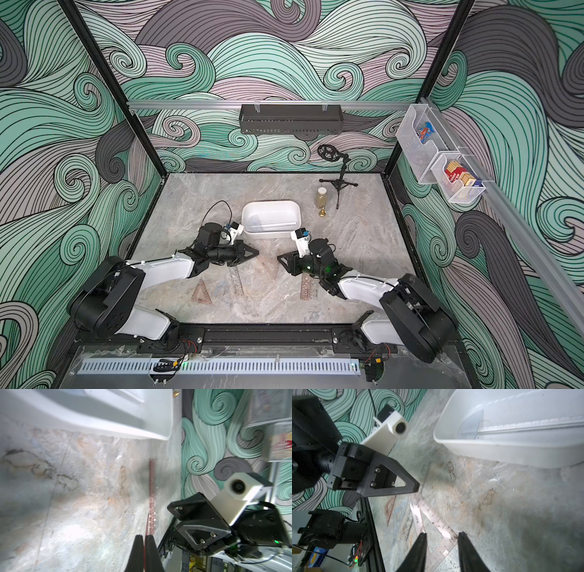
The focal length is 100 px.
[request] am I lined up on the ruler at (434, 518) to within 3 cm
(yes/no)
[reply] No.
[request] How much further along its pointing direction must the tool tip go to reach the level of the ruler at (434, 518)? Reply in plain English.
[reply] Estimated 9.3 cm.
